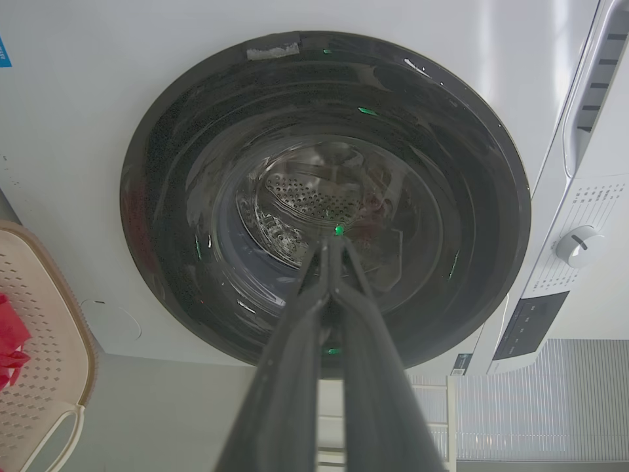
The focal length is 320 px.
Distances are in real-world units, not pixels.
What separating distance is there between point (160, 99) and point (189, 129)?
0.125 ft

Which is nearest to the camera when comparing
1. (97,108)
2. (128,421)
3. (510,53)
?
(510,53)

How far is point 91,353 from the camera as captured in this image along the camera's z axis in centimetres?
48.3

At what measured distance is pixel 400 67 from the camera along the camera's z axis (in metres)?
0.285

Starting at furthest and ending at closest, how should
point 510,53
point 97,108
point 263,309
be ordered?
point 263,309 > point 97,108 > point 510,53

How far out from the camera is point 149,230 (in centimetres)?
41.9

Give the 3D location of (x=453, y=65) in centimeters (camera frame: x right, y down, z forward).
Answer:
(13.4, -16.7, 29.8)

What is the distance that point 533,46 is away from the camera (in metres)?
0.280

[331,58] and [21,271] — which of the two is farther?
[21,271]

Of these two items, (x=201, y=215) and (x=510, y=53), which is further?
(x=201, y=215)

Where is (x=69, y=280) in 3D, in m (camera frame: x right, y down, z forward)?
(-0.412, 0.074, 0.559)

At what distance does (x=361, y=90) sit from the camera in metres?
0.306

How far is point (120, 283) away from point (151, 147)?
29.3 cm

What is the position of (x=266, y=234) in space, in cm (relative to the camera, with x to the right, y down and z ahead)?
(-7.5, -0.3, 51.1)

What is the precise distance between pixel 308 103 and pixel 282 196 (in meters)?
0.171

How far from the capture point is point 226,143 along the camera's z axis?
0.360 m

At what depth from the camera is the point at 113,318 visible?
605mm

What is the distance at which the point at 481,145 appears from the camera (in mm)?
316

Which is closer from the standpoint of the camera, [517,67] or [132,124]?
[517,67]

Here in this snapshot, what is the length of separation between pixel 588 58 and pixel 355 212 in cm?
31.0

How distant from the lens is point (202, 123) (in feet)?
1.109

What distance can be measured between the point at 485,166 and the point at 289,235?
29.4 centimetres

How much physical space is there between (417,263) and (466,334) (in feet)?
0.406
